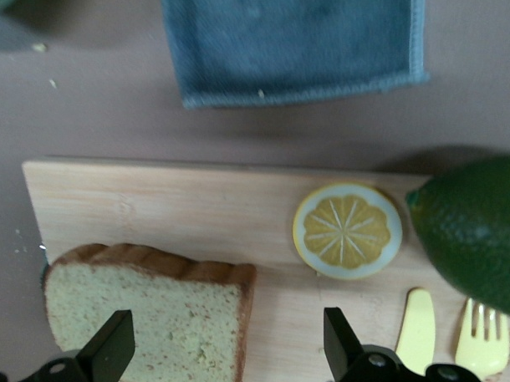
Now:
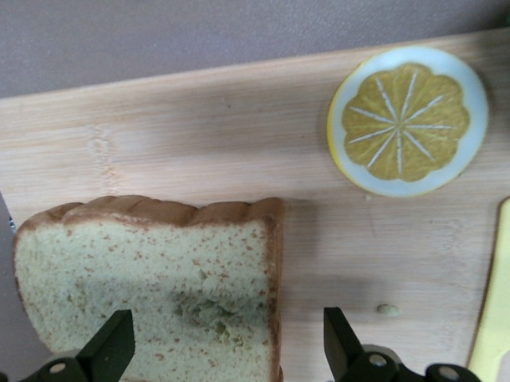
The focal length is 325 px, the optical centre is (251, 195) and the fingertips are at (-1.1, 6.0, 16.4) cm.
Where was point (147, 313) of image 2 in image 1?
[145, 335]
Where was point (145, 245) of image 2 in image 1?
[151, 288]
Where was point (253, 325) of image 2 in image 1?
[224, 353]
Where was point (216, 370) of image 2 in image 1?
out of view
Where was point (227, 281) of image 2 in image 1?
[209, 321]
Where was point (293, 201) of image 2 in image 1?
[264, 268]
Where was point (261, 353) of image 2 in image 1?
[228, 374]
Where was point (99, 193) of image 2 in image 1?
[117, 240]
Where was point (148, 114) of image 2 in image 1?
[164, 192]
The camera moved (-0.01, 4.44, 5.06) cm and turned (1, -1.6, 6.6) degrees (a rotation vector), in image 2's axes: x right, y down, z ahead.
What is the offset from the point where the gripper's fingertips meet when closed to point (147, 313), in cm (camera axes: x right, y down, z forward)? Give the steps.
Match in image 1: (145, 335)
Lens distortion: small
Corrected for the turn = (145, 335) rotated by (-1, 1.6, -6.6) degrees = (171, 351)
Parallax in y = 351 - 313 = 38 px
Pixels from centre = 351 - 195 = 156 px
Depth = (focal length * move down - pixels from centre * move ahead) / parallax = (325 * 4.44 - 156 * 5.06) / 38 = (1443 - 789.36) / 38 = 653.64 / 38 = 17.2 cm
Right of the camera = (x - centre x) * depth / focal length = (147 - 251) * 17.2 / 325 = -5.5 cm
Down from the camera = (y - centre y) * depth / focal length = (313 - 195) * 17.2 / 325 = 6.2 cm
Offset = (right, down, depth) - fingertips = (-5.5, 6.2, 17.2) - (-1.1, 6.0, 16.4) = (-4.4, 0.2, 0.8) cm
Would the fingertips close on that exact spot? maybe
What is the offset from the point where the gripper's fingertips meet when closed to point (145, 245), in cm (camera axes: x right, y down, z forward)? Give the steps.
Match in image 1: (151, 288)
Lens distortion: small
Corrected for the turn = (151, 288) rotated by (-1, 1.6, -6.6) degrees = (172, 304)
Parallax in y = 304 - 245 = 59 px
Pixels from centre = 304 - 195 = 109 px
Depth = (focal length * move down - pixels from centre * move ahead) / parallax = (325 * 4.44 - 109 * 5.06) / 59 = (1443 - 551.54) / 59 = 891.46 / 59 = 15.1 cm
Right of the camera = (x - centre x) * depth / focal length = (145 - 251) * 15.1 / 325 = -4.9 cm
Down from the camera = (y - centre y) * depth / focal length = (245 - 195) * 15.1 / 325 = 2.3 cm
Offset = (right, down, depth) - fingertips = (-4.9, 2.3, 15.1) - (-1.1, 6.0, 16.4) = (-3.8, -3.7, -1.3) cm
Would the fingertips close on that exact spot? no
